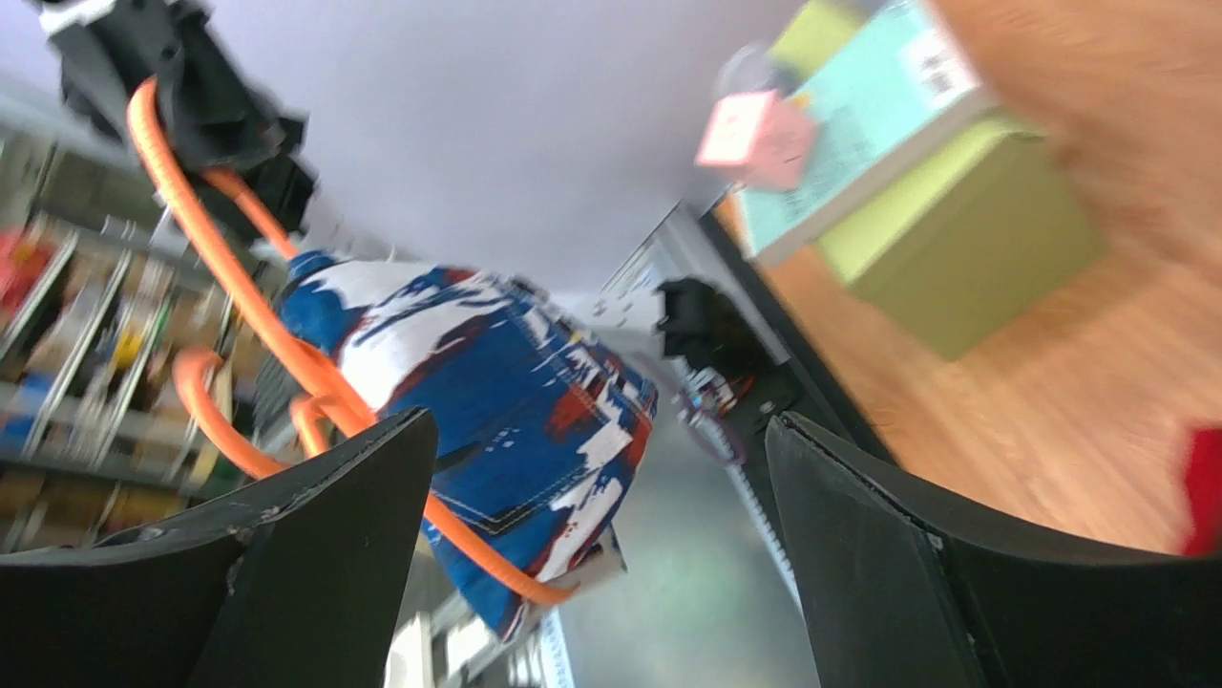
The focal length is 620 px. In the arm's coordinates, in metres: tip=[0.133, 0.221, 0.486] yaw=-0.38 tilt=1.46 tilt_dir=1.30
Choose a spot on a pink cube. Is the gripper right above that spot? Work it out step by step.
Pink cube: at (757, 144)
Where the gripper would land: (1093, 603)
Offset right in the picture ~ -0.054 m
Offset up in the picture ~ 0.303 m
Picture right, in the arm's axes = (cos(yaw), sin(yaw)) = (cos(-0.38), sin(-0.38)) = (0.929, -0.371)
Picture up, in the arm's axes = (-sin(yaw), cos(yaw)) = (0.371, 0.929)
Move = offset right * picture right + offset up * picture up = -0.054 * (0.929, -0.371) + 0.303 * (0.371, 0.929) = (0.062, 0.302) m
New position = tip + move = (0.133, 0.221) + (0.062, 0.302) = (0.195, 0.523) m
Distance to move = sqrt(0.062**2 + 0.302**2) = 0.308 m
Lined up (within 0.02 m)? 0.308 >= 0.02, so no
